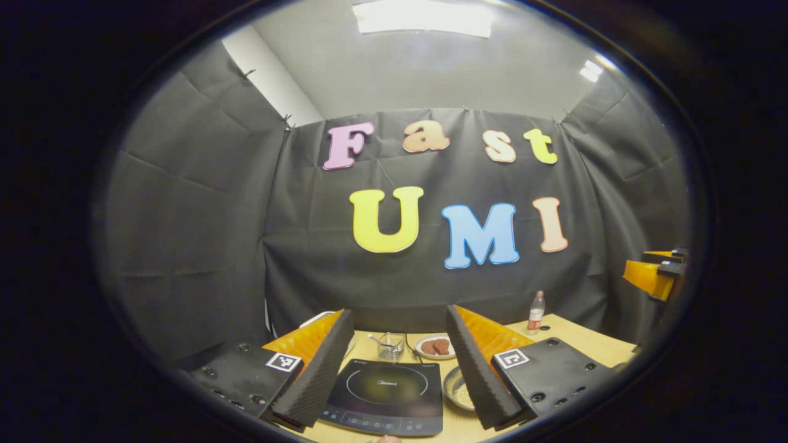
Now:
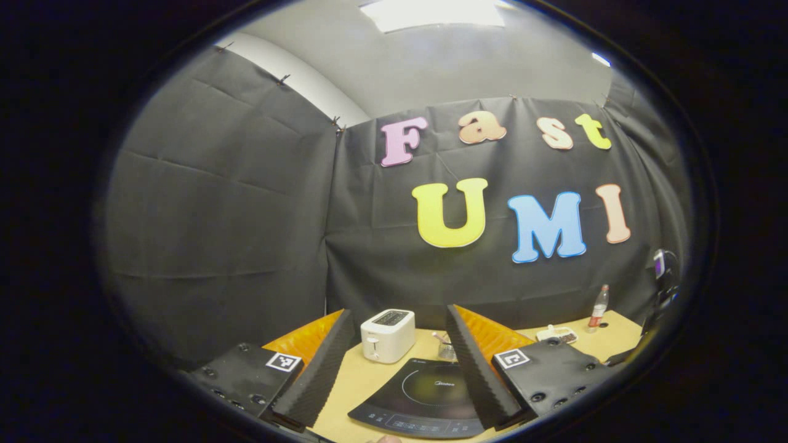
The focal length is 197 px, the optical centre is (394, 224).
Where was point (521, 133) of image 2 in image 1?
[465, 144]
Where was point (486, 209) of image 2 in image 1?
[420, 217]
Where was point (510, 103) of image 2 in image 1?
[460, 114]
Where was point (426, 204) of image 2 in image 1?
[363, 209]
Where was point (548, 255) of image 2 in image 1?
[480, 261]
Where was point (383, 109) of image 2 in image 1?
[336, 111]
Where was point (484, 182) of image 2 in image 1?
[420, 191]
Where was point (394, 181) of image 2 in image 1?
[333, 185]
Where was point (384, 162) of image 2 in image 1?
[326, 165]
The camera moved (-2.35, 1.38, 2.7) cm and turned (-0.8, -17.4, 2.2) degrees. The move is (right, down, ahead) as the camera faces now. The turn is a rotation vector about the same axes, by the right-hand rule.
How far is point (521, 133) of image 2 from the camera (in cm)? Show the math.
Same point in image 1: (465, 144)
Lens distortion: too large to triangulate
Estimated depth ~ 80.1 cm
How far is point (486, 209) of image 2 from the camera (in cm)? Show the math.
Same point in image 1: (420, 217)
Lens distortion: small
Without the rotation = (420, 217) rotated by (0.8, 17.4, -2.2) degrees = (485, 211)
Disparity in y = 211 - 209 = 2 px, too small to triangulate
Estimated depth ~ 82.6 cm
